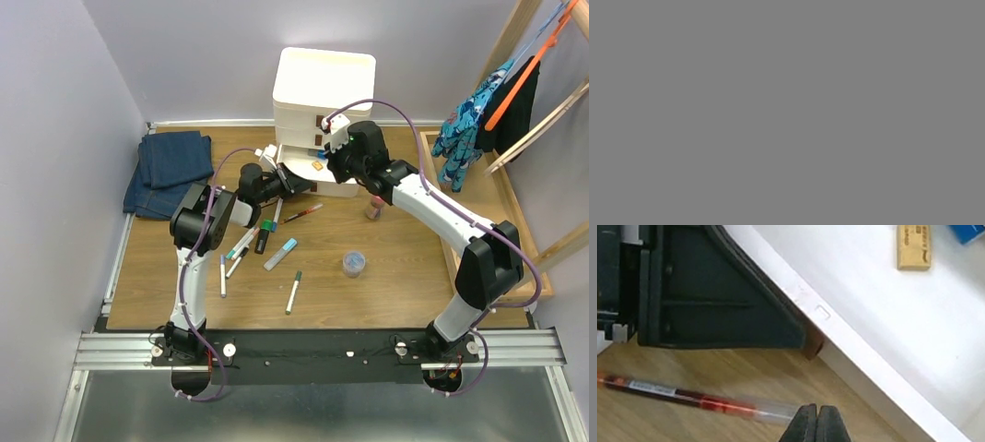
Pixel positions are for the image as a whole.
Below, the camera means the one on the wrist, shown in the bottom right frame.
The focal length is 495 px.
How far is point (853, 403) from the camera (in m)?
0.345
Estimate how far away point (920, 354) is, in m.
0.345
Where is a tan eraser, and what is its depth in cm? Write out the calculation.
Location: (914, 245)
Edge pixels: (895, 245), (930, 245)
Apparent size = 930 - 895 = 35 px
True size ≈ 2.5 cm
Distance from the camera = focal length * true size / apparent size = 495 * 2.5 / 35 = 35.4 cm
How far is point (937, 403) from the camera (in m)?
0.341
